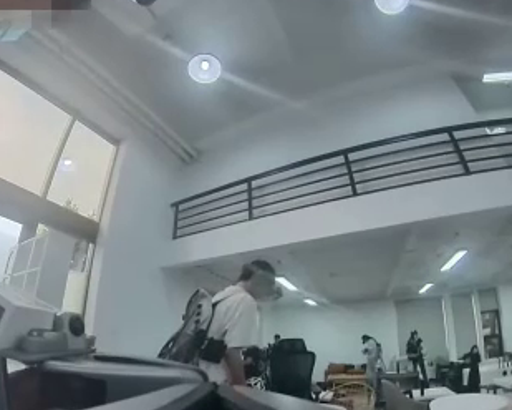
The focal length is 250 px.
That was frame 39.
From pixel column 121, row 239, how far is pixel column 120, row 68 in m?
Around 2.85 meters.

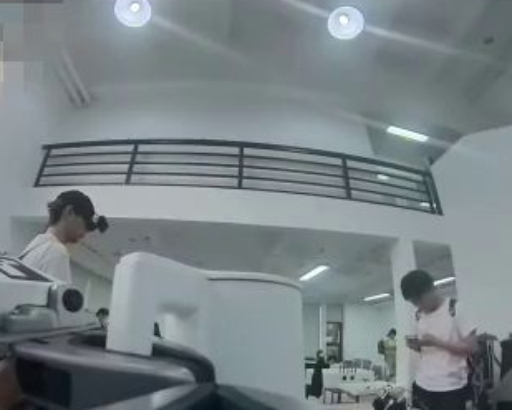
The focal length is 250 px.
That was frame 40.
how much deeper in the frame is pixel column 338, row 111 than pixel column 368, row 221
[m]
Around 1.10 meters.

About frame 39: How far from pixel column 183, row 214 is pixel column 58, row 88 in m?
Around 2.98 meters.

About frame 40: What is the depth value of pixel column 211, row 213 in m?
Around 2.89 meters.

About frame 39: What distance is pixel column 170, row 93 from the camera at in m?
Around 4.22 meters.

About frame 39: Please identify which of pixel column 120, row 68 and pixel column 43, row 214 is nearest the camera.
Pixel column 43, row 214.

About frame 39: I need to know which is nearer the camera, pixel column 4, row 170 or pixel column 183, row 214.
Pixel column 4, row 170.

